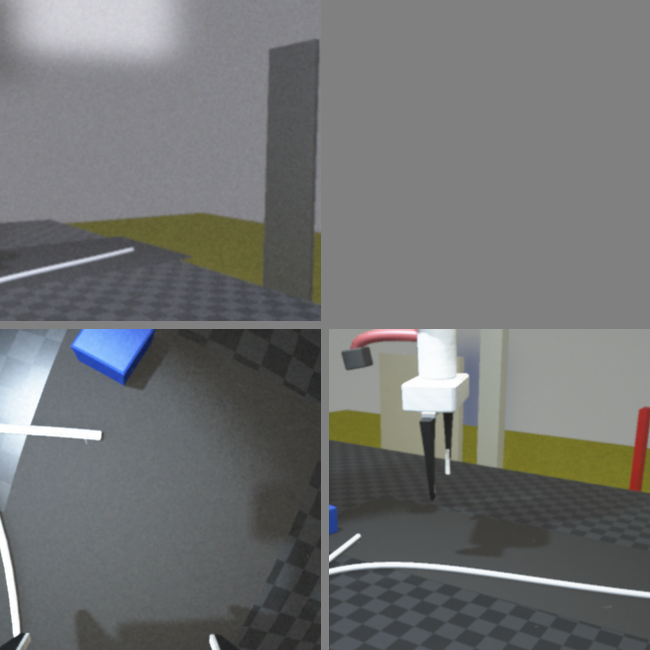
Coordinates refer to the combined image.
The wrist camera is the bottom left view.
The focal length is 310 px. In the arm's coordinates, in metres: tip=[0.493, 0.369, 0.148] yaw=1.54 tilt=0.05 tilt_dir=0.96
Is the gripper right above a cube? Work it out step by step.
Cube: at (112, 350)
Spot straight below the gripper: (119, 581)
Error right in the picture: about 0.000 m
Error up in the picture: about 0.157 m
Picture right, in the arm's axes = (cos(yaw), sin(yaw)) = (cos(1.54), sin(1.54)) = (0.031, 1.000)
Picture up, in the arm's axes = (-sin(yaw), cos(yaw)) = (-1.000, 0.031)
Move = error right * picture right + error up * picture up = 0.000 * (0.031, 1.000) + 0.157 * (-1.000, 0.031) = (-0.157, 0.005) m
New position = tip + move = (0.493, 0.369) + (-0.157, 0.005) = (0.336, 0.374) m
Distance to move = sqrt((-0.157)^2 + 0.005^2) = 0.157 m
Lined up (within 0.02 m)? 0.157 >= 0.02, so no
